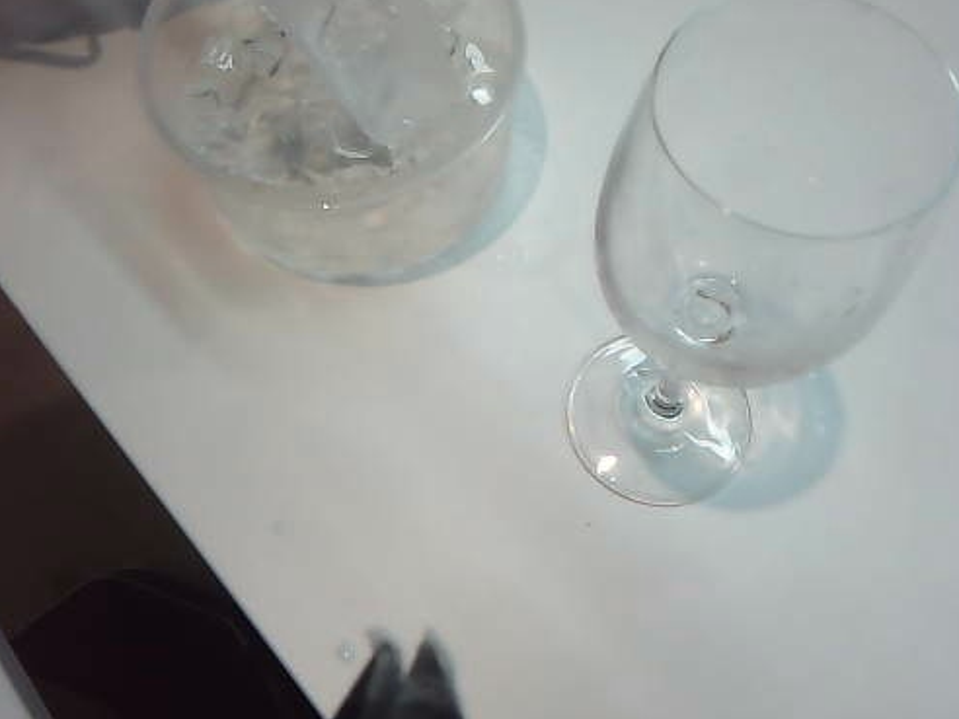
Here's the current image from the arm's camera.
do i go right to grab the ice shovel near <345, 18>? no
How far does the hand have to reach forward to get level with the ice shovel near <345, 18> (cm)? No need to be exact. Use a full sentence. Projected onto the approach axis, the distance from the fingertips to the ice shovel near <345, 18> comes to 33 cm.
